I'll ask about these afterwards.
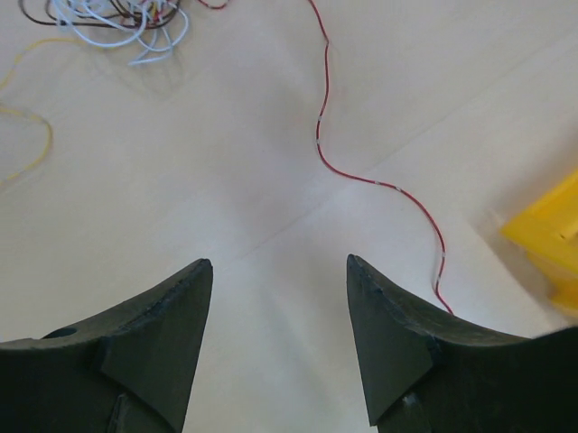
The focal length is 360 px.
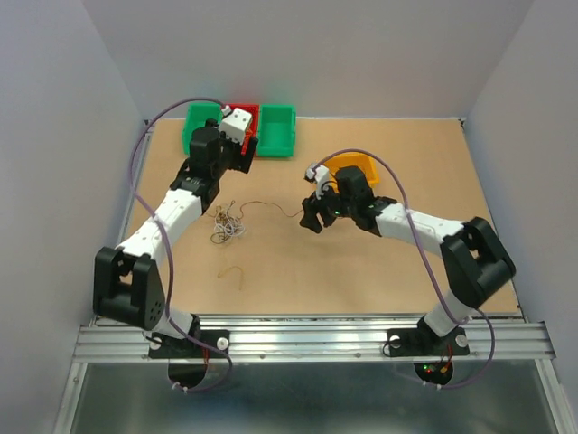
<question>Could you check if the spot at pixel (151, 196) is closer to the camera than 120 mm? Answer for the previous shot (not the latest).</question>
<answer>Nope.</answer>
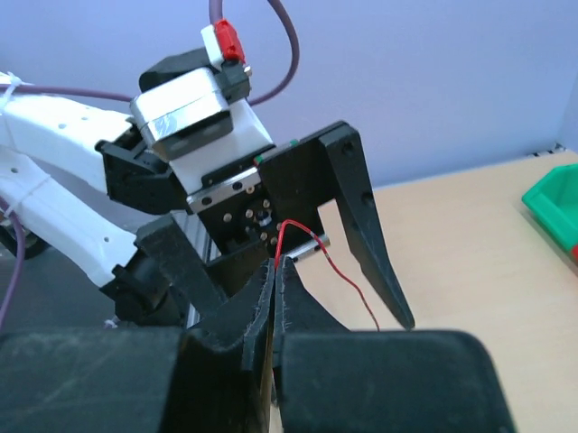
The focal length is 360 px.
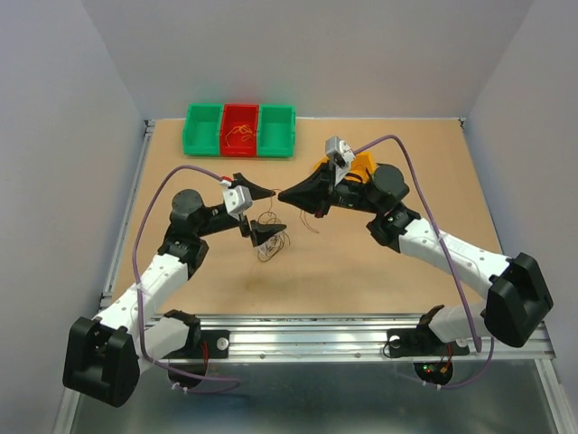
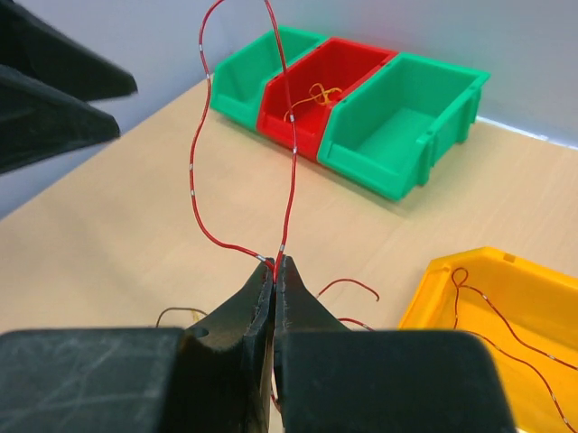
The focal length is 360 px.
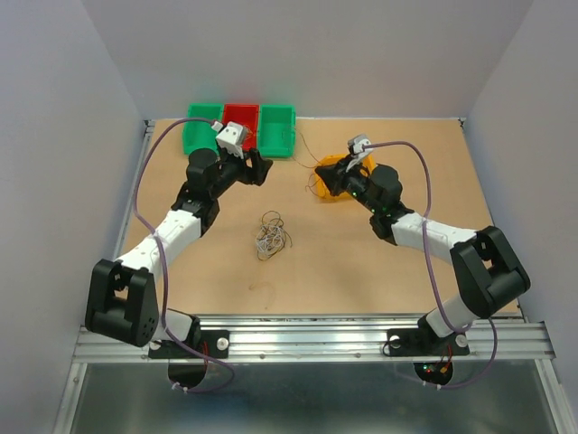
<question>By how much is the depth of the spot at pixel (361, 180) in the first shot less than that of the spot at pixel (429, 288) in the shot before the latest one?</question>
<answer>74 mm.</answer>
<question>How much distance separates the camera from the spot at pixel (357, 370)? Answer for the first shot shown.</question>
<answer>218 mm.</answer>
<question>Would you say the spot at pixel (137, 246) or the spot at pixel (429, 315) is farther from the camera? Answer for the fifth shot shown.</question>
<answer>The spot at pixel (137, 246).</answer>
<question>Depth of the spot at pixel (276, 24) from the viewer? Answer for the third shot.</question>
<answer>567 mm.</answer>
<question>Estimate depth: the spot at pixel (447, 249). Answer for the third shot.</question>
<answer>555 mm.</answer>
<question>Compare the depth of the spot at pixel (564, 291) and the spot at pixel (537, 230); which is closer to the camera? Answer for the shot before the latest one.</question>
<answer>The spot at pixel (564, 291).</answer>
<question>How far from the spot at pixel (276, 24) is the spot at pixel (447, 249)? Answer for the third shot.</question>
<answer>448 mm.</answer>
